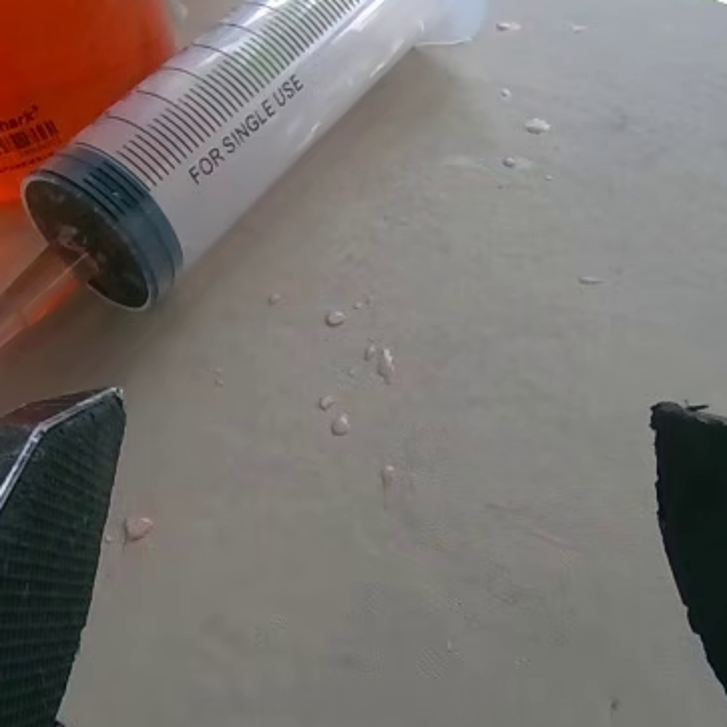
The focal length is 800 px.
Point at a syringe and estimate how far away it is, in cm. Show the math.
Position in the image: (151, 183)
Opposite edges: (158, 68), (262, 191)
Apparent size = √((262 - 158)² + (191 - 68)²) = 161 px
Real size ≈ 3.9 cm
Depth = focal length · real size / apparent size = 800 · 3.9 / 161 = 19.4 cm
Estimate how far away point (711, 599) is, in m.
0.09
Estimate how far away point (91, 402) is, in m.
0.10
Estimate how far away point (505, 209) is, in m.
0.21
